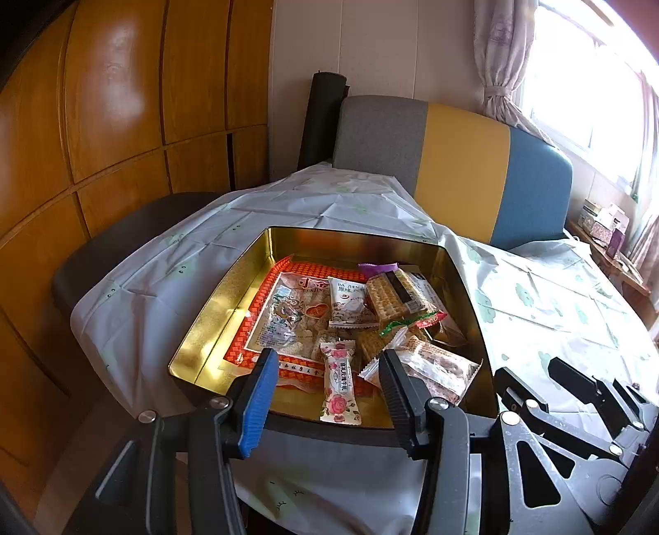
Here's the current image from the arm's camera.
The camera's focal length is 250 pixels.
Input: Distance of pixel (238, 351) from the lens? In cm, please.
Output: 23
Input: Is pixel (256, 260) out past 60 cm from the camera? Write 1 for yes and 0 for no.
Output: 0
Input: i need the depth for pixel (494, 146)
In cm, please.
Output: 73
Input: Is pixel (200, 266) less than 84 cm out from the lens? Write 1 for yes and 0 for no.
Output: 1
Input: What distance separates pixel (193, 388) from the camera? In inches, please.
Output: 6
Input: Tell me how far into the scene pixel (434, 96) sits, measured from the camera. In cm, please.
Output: 88
